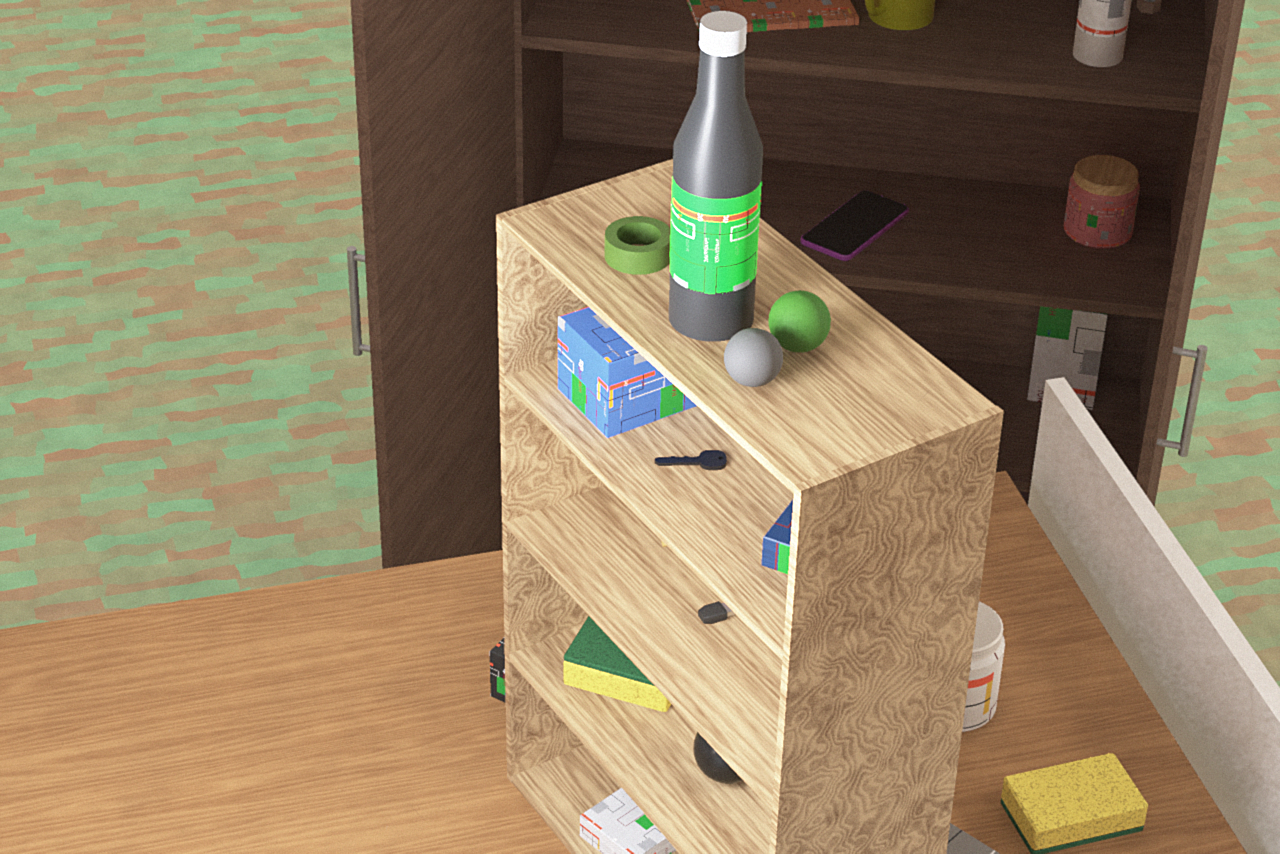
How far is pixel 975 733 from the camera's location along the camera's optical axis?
7.454ft

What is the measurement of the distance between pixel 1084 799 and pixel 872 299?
144.5cm

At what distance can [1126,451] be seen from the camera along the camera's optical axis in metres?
3.388

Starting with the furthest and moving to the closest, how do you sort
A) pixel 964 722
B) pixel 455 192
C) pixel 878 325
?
pixel 455 192 > pixel 964 722 > pixel 878 325

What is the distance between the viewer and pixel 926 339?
11.622 ft

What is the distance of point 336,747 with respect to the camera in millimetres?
2243

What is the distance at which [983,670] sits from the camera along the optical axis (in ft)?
7.304

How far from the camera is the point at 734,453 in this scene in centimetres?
187.7

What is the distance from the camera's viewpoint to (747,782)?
1.809 m

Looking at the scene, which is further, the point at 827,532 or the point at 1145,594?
the point at 1145,594

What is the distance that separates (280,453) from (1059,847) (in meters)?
1.963

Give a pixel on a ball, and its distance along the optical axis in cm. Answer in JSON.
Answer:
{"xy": [753, 357], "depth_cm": 167.3}

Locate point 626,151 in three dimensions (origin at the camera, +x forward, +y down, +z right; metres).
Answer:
(3.420, -0.375, -0.018)

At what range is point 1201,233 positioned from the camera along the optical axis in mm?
2956

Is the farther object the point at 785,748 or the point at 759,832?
the point at 759,832

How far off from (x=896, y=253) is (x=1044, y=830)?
4.034ft

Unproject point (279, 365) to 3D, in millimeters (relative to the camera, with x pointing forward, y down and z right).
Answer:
(4049, -99, -580)

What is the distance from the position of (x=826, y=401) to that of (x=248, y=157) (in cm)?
303.8
